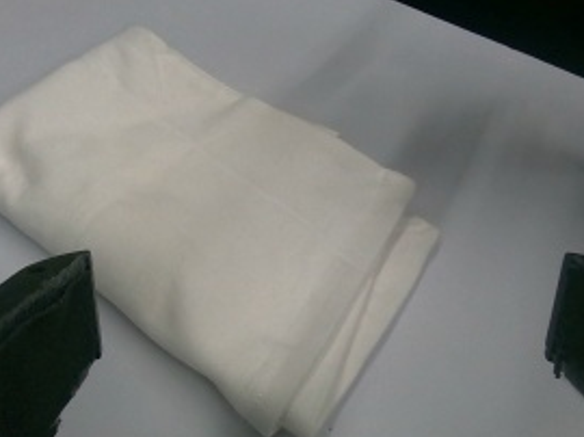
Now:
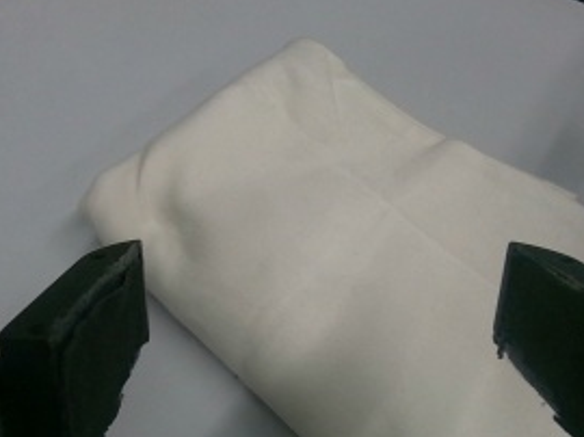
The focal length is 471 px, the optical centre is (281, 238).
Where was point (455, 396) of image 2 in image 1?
[227, 265]
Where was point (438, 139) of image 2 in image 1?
[239, 97]
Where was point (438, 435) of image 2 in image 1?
[209, 288]
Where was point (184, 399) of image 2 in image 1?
hidden
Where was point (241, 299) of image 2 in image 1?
[68, 209]
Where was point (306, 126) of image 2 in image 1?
[133, 90]
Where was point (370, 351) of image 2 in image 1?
[165, 238]
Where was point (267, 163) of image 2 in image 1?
[99, 117]
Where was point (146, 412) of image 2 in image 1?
out of view
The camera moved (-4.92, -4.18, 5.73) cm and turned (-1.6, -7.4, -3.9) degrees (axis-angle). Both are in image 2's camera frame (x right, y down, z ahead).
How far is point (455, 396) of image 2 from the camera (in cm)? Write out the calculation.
Same point in image 1: (227, 265)
Lens distortion: small
With the camera's turn undone = (227, 265) rotated by (1.6, 7.4, 3.9) degrees = (287, 250)
Parallax in x = 287 - 455 = -168 px
Pixels from centre = 287 - 281 = 6 px
Depth = (focal length * move right - pixels from centre * move ahead) / parallax = (471 * (-4.92) - 6 * 5.73) / (-168) = (-2317.32 - 34.38) / (-168) = -2351.7 / (-168) = 14.0 cm
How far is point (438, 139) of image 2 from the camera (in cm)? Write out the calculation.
Same point in image 1: (239, 97)
Lens distortion: small
With the camera's turn undone = (239, 97) rotated by (1.6, 7.4, 3.9) degrees = (310, 82)
Parallax in x = 310 - 438 = -128 px
Pixels from centre = 310 - 281 = 29 px
Depth = (focal length * move right - pixels from centre * move ahead) / parallax = (471 * (-4.92) - 29 * 5.73) / (-128) = (-2317.32 - 166.17) / (-128) = -2483.49 / (-128) = 19.4 cm
